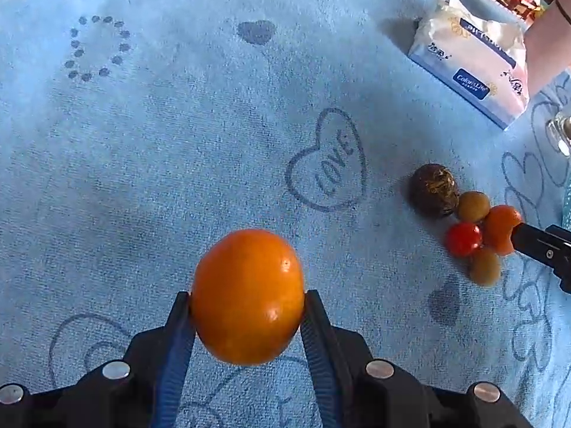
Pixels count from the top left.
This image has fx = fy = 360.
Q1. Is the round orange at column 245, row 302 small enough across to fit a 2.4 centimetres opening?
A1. Nope

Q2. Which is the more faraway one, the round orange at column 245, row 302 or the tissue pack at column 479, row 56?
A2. The tissue pack

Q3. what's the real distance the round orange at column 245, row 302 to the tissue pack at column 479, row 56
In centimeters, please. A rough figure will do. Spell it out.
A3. Thirty-one centimetres

